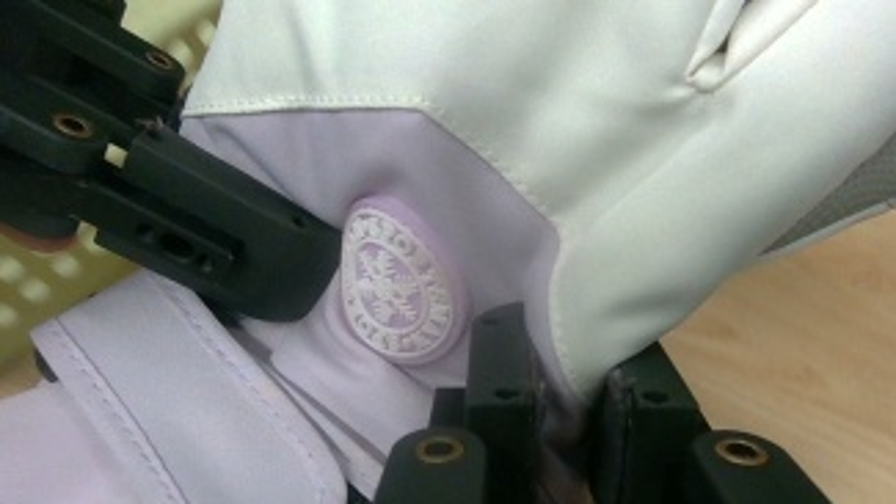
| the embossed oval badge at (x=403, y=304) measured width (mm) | 19 |
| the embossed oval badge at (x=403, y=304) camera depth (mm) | 103 |
